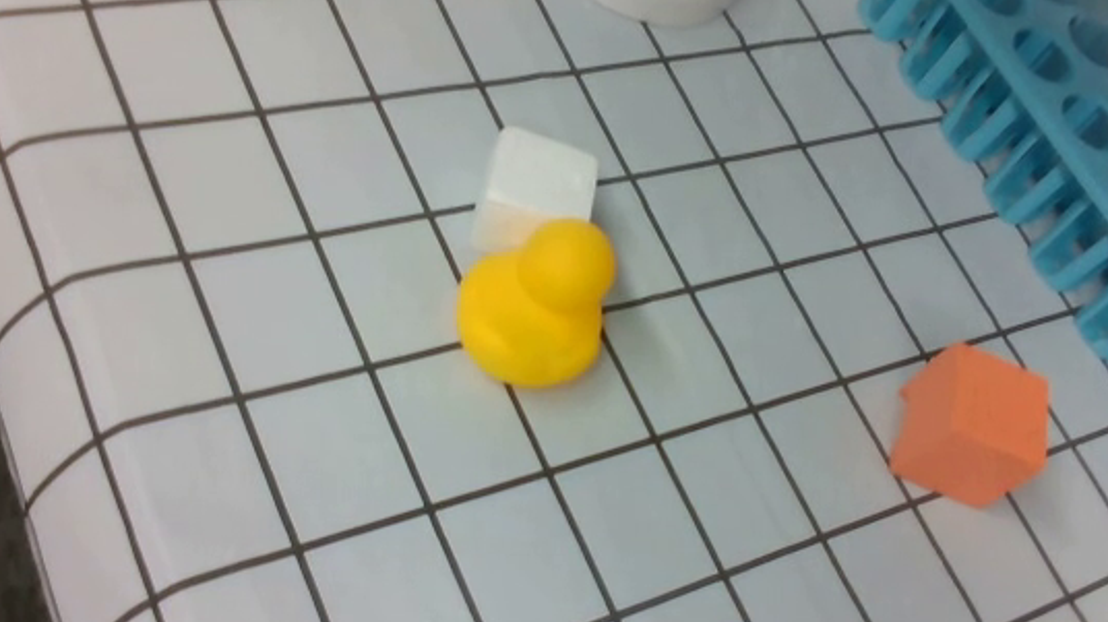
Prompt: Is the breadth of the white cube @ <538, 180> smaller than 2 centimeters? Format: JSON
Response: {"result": false}

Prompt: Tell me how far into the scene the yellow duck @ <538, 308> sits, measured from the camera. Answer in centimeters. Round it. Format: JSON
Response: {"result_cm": 38}

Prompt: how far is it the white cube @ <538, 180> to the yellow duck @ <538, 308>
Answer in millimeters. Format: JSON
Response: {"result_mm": 48}

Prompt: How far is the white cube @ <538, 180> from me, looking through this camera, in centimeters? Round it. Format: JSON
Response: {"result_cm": 40}

